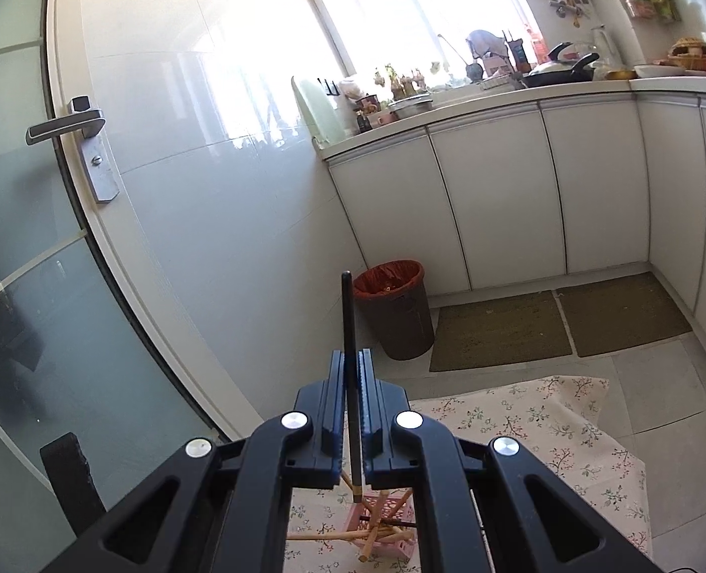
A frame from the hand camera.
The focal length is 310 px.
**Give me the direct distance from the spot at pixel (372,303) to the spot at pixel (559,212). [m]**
0.742 m.

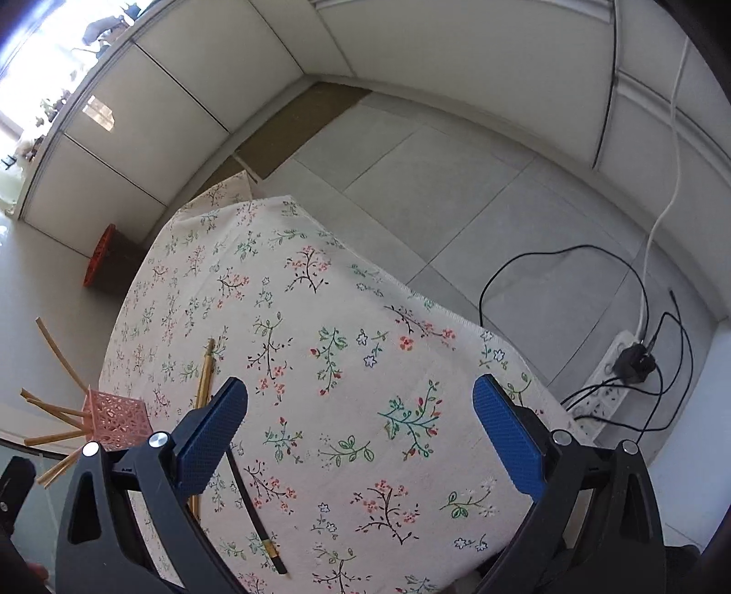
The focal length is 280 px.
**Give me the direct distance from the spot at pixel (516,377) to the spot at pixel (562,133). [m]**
0.458 m.

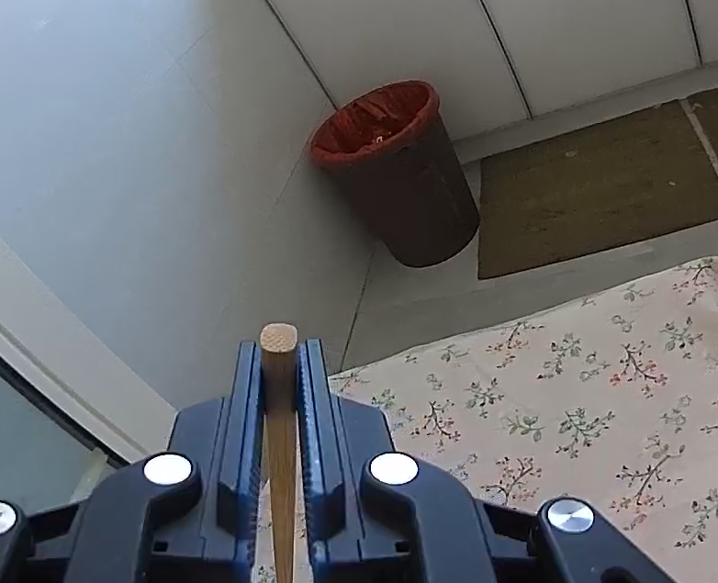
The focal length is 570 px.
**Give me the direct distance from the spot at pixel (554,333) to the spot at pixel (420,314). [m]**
0.529 m.

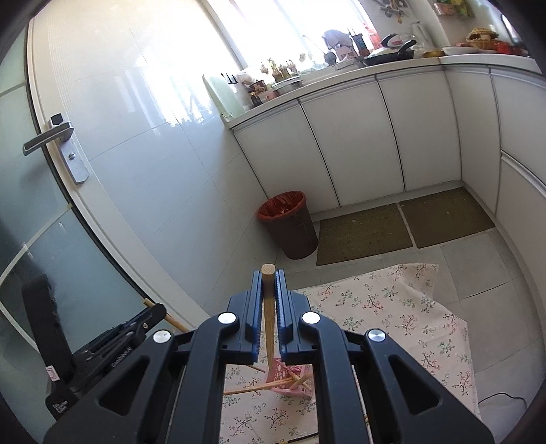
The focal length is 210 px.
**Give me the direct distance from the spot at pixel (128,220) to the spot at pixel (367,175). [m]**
1.092 m.

